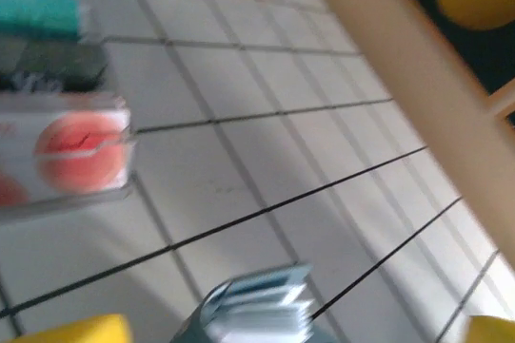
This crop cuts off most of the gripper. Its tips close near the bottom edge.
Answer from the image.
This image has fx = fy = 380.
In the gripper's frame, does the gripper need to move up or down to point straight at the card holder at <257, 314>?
down
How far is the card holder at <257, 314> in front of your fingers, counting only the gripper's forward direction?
6.6 centimetres
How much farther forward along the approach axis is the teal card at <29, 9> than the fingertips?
17.8 centimetres
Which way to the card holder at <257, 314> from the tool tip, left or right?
left
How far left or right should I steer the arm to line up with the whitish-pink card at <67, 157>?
left: 13.2 centimetres
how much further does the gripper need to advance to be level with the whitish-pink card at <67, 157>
13.7 centimetres
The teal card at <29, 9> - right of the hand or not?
no
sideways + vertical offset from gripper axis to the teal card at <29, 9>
left: 15.6 centimetres; up: 7.3 centimetres
